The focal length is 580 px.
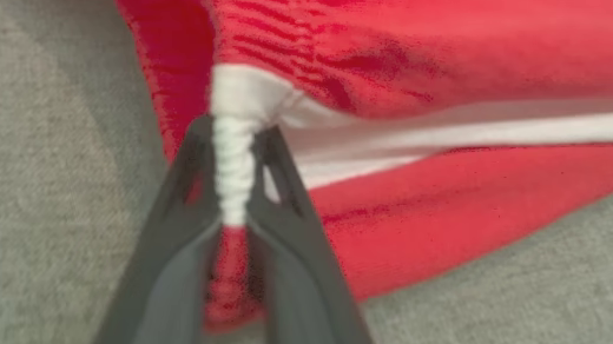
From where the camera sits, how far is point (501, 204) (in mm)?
158

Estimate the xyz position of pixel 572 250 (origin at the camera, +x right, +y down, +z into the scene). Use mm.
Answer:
(69, 20, 165)

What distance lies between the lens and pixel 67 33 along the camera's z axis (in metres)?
0.130

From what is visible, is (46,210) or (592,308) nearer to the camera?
(46,210)

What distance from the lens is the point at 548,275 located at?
0.157 metres

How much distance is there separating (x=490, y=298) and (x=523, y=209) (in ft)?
0.096

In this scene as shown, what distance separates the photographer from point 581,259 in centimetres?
16.5

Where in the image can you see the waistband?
[265, 31]

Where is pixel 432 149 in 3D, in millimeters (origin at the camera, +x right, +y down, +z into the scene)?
(30, -6, 146)

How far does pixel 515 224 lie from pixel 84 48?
0.388 feet

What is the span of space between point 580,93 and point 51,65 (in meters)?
0.145

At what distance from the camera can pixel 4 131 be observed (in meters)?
0.113

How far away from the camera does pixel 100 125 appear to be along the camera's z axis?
12.3cm

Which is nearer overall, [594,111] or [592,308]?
[592,308]

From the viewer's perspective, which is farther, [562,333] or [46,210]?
[562,333]

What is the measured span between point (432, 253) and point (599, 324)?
0.165 feet

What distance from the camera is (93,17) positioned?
13.6 centimetres

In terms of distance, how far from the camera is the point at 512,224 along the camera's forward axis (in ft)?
0.520
